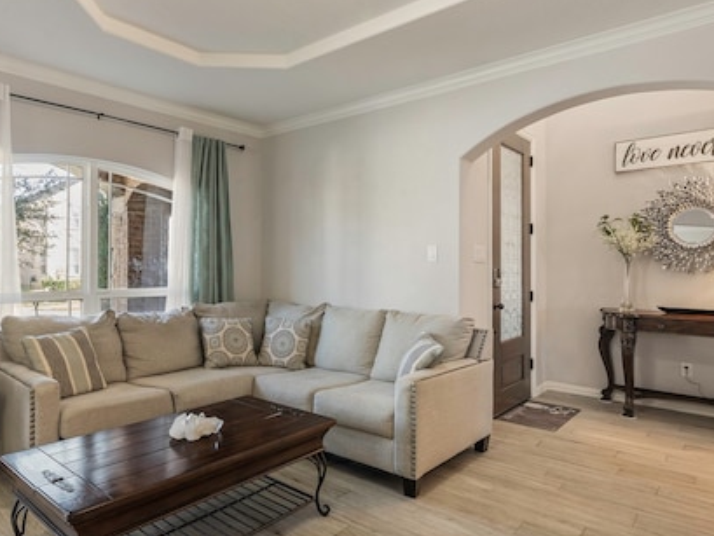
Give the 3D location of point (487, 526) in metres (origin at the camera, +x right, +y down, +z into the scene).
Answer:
(0.63, 1.25, 2.45)

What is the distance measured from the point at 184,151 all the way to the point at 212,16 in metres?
1.59

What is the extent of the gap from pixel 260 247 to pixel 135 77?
195 centimetres

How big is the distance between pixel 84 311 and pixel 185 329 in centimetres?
79

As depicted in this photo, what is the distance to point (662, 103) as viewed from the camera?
4487 mm

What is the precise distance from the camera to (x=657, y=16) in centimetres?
270

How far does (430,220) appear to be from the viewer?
3699 mm

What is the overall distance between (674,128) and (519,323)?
2157mm

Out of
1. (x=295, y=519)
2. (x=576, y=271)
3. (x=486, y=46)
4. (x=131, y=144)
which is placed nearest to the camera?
(x=295, y=519)

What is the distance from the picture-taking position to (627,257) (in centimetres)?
449

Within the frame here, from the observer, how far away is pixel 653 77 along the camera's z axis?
9.15ft

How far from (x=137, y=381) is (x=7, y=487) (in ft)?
2.90

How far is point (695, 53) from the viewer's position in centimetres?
268

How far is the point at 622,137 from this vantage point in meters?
4.69

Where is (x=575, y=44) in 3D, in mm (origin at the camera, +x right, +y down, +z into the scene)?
(1284, -1322, 2984)

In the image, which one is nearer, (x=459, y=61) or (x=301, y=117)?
(x=459, y=61)

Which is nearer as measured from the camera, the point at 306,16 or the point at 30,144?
the point at 306,16

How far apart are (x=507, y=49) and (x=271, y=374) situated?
2640mm

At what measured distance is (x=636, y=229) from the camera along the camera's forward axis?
447 cm

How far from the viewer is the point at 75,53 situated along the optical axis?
10.1 ft

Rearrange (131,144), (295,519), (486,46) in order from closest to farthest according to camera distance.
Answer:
(295,519) → (486,46) → (131,144)

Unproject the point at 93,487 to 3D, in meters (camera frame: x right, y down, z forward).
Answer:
(-0.94, 0.78, 1.73)

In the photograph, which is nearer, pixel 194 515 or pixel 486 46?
pixel 194 515
